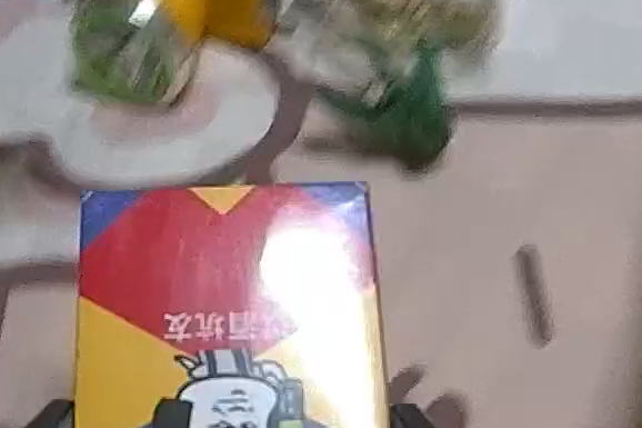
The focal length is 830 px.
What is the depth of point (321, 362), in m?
0.135
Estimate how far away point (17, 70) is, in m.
0.338
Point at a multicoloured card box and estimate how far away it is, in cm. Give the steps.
Position in the image: (231, 414)
Edges: (75, 416), (387, 411)
Span in the image = √((387 − 75)² + (416 − 411)²) = 312 px
True span ≈ 5.1 cm
Depth = focal length × true span ÷ span in the image = 830 × 5.1 ÷ 312 = 13.6 cm
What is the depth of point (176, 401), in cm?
13.3
